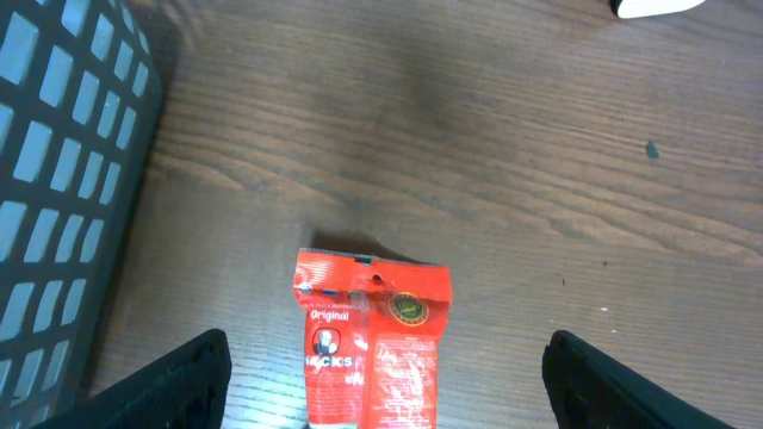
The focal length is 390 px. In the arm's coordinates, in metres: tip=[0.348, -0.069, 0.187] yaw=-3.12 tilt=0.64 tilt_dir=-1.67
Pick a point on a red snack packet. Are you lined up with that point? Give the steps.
Red snack packet: at (374, 302)
Spot straight below the gripper: (358, 310)
Offset right in the picture ~ 0.011 m
Offset up in the picture ~ 0.006 m
Picture right, in the arm's axes = (cos(yaw), sin(yaw)) = (cos(-3.12), sin(-3.12)) = (-1.000, -0.022)
Picture up, in the arm's axes = (-sin(yaw), cos(yaw)) = (0.022, -1.000)
Move = offset right * picture right + offset up * picture up = 0.011 * (-1.000, -0.022) + 0.006 * (0.022, -1.000) = (-0.011, -0.006) m
Target = tip + move = (0.348, -0.069) + (-0.011, -0.006) = (0.337, -0.075) m
Length of the move = sqrt((-0.011)**2 + (-0.006)**2) = 0.013 m
Lined up (within 0.02 m)? 0.013 < 0.02, so yes
